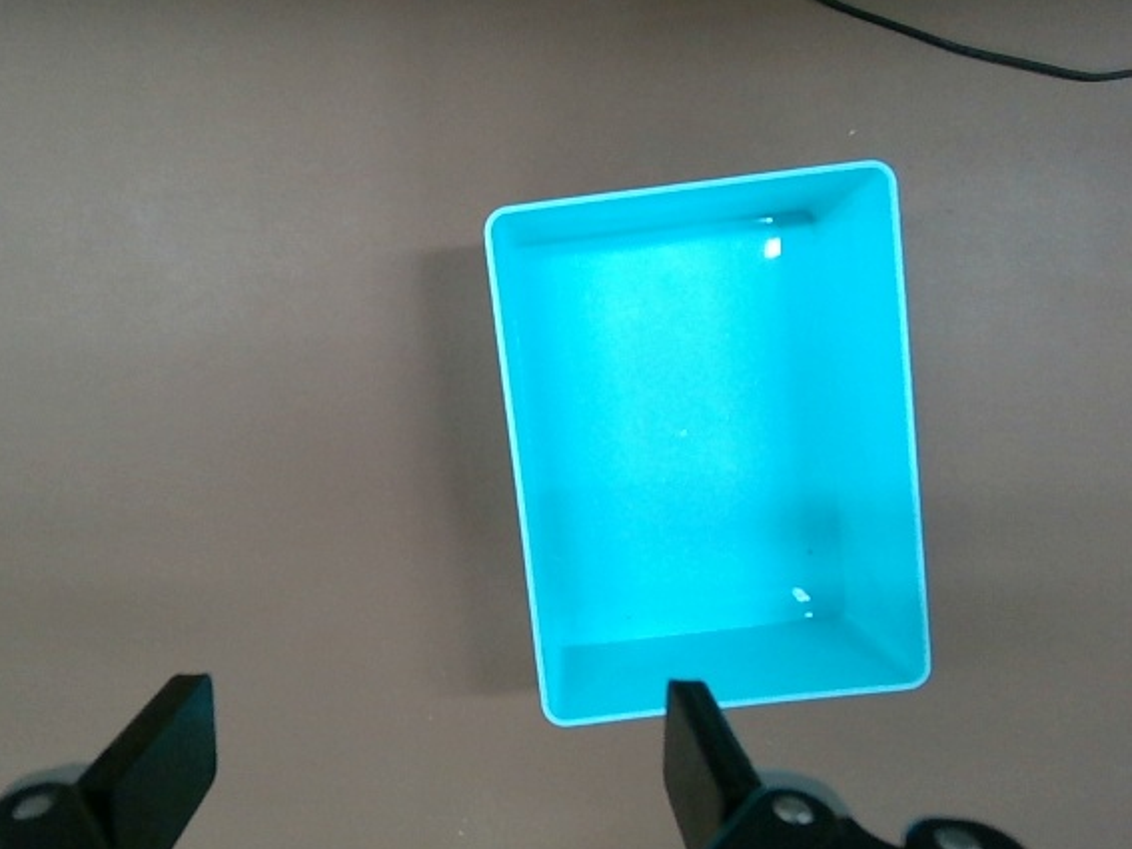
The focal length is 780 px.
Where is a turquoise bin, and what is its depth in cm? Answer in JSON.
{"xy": [703, 344], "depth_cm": 55.3}
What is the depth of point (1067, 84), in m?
0.529
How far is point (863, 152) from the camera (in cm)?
53.8
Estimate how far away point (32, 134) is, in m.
0.555
